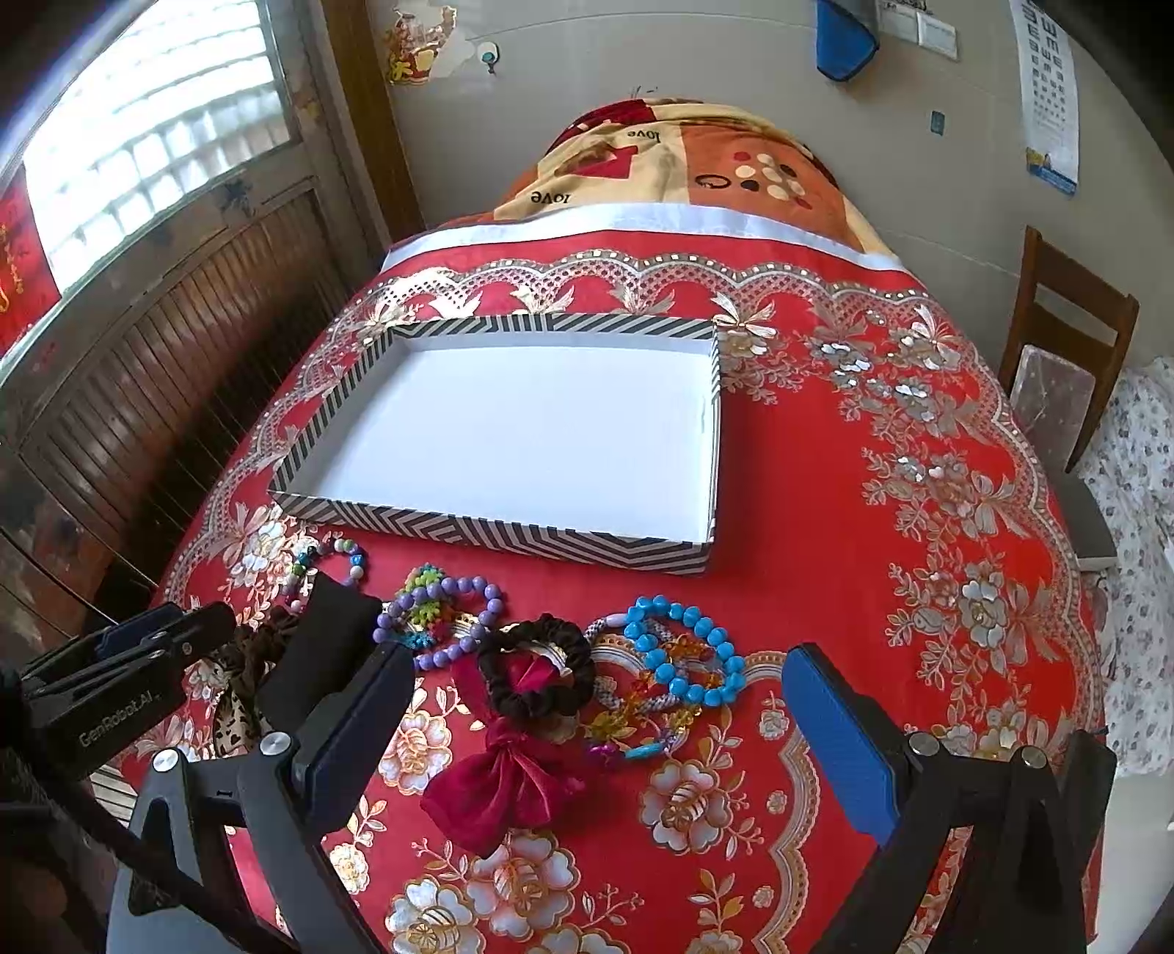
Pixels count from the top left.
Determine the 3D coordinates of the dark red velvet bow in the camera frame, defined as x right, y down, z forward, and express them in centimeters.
(-3.3, 12.2, 18.4)

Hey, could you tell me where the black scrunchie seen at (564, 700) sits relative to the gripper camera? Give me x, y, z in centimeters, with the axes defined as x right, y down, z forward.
(-1.2, 8.4, 19.9)

